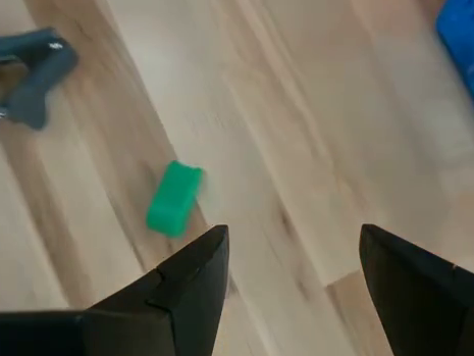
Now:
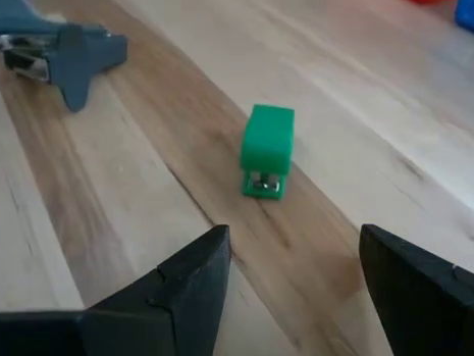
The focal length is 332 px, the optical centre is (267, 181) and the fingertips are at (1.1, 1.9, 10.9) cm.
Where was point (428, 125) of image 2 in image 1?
[324, 180]
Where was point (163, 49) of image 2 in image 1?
[113, 50]
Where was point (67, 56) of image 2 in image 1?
[23, 95]
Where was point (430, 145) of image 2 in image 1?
[315, 202]
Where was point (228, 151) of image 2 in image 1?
[154, 186]
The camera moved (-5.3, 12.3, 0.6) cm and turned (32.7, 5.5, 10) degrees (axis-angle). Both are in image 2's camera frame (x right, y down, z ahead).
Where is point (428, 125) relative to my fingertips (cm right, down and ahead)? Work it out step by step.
Same point in image 1: (324, 180)
Lens distortion: small
With the camera's turn undone = (324, 180) rotated by (-32.7, -5.5, -10) degrees = (315, 381)
Parallax in y = 381 - 125 = 256 px
Pixels from centre = 381 - 181 = 200 px
Depth = (focal length × move down - pixels from centre × move ahead) / parallax = (332 × 12.3 - 200 × 0.6) / 256 = (4083.6 - 120) / 256 = 3963.6 / 256 = 15.5 cm
Right of the camera = (x - centre x) × depth / focal length = (428 - 267) × 15.5 / 332 = 7.5 cm
Down from the camera = (y - centre y) × depth / focal length = (125 - 181) × 15.5 / 332 = -2.6 cm
From the fingertips = (right, down, depth) - fingertips = (7.5, -2.6, 15.5) - (1.1, 1.9, 10.9) = (6.4, -4.5, 4.6) cm
Is that point where the fingertips would close? no
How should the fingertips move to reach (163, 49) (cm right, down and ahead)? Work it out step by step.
Same point in image 1: (113, 50)
Lens distortion: small
With the camera's turn undone = (113, 50) rotated by (-32.7, -5.5, -10) degrees = (74, 276)
Parallax in y = 276 - 49 = 227 px
Pixels from centre = 276 - 181 = 95 px
Depth = (focal length × move down - pixels from centre × move ahead) / parallax = (332 × 12.3 - 95 × 0.6) / 227 = (4083.6 - 57) / 227 = 4026.6 / 227 = 17.7 cm
Right of the camera = (x - centre x) × depth / focal length = (163 - 267) × 17.7 / 332 = -5.5 cm
Down from the camera = (y - centre y) × depth / focal length = (49 - 181) × 17.7 / 332 = -7.0 cm
From the fingertips = (right, down, depth) - fingertips = (-5.5, -7.0, 17.7) - (1.1, 1.9, 10.9) = (-6.6, -8.9, 6.8) cm
Is that point where the fingertips would close? no
